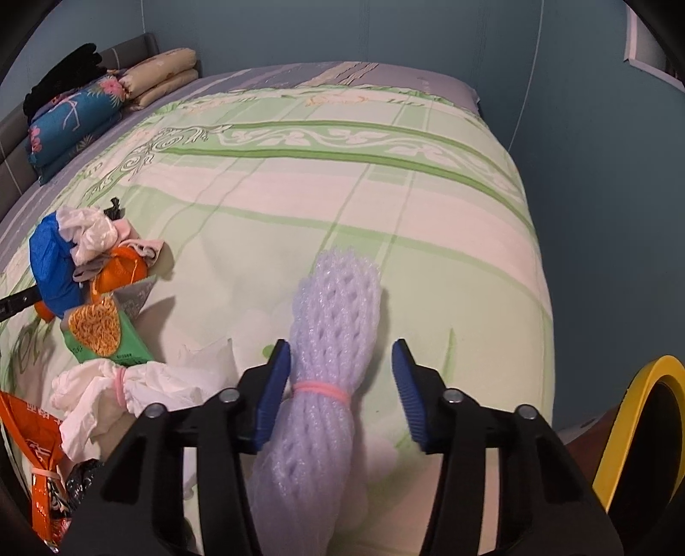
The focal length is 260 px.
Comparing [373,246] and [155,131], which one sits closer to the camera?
[373,246]

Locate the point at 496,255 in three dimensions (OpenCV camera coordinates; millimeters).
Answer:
(111, -16, 167)

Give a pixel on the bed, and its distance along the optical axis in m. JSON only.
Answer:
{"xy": [299, 180], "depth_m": 0.236}

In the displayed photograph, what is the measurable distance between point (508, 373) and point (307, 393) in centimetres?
11.0

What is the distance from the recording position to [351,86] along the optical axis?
0.572 meters

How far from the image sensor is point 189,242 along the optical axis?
206 millimetres

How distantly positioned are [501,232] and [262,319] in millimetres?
190

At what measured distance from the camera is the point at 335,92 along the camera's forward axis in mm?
420

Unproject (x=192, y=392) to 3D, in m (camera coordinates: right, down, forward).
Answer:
(-0.071, 0.054, 0.101)

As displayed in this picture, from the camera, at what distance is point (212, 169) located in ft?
0.916

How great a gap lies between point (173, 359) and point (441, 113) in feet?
1.504

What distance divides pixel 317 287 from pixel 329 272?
0.41 inches

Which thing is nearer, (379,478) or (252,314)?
(379,478)

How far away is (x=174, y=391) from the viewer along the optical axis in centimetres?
9.9

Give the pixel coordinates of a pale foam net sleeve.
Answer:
[325,351]

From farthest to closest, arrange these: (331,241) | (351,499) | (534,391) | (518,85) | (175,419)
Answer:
(518,85)
(331,241)
(534,391)
(351,499)
(175,419)

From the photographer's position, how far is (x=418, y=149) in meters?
0.251

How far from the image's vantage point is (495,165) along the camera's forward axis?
0.856 feet

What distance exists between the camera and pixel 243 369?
13.2 cm
